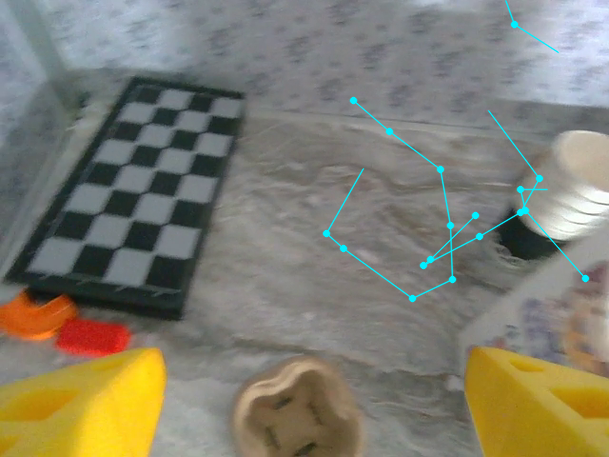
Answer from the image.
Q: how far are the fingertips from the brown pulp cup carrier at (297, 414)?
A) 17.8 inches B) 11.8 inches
B)

